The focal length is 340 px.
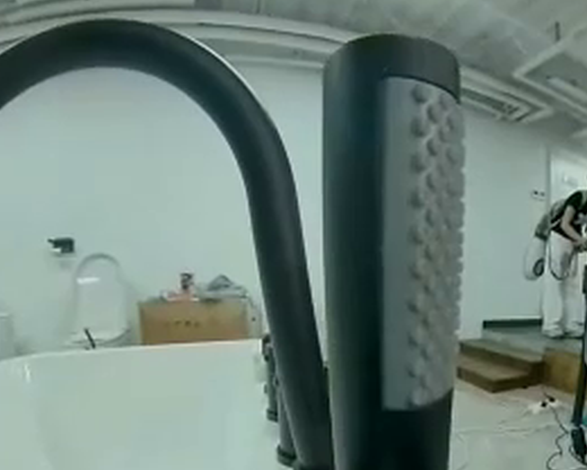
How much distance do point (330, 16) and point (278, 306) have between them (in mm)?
3798

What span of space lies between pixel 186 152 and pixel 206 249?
88.6 centimetres

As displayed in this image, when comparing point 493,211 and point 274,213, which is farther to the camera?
point 493,211

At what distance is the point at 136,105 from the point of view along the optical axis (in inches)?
126.41

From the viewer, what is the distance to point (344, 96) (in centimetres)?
8.6

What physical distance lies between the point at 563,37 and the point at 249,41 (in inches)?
113.93

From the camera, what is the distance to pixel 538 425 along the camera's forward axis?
1.509 m

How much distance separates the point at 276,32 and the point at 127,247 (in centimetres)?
218.5

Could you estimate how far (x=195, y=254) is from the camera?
3.124 meters

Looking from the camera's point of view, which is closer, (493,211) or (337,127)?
(337,127)

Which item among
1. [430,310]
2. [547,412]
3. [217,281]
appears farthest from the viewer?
[217,281]

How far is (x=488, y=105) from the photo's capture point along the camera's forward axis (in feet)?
11.943

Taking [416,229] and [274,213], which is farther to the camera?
[274,213]

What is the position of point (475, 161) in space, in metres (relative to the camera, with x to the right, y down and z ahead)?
(2.049, -0.953, 3.723)

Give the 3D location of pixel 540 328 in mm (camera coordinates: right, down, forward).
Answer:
(2994, 1020, 3359)

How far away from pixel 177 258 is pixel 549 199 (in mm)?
4507

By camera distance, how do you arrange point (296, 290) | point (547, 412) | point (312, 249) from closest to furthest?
point (296, 290) < point (547, 412) < point (312, 249)

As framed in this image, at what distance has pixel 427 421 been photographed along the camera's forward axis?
2.60 inches

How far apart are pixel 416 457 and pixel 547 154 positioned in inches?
207.15

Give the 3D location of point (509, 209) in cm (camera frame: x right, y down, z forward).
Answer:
(259.0, -44.5, 375.3)

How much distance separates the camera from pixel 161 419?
0.908 metres

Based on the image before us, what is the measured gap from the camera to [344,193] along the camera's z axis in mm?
81

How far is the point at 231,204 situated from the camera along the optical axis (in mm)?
3222
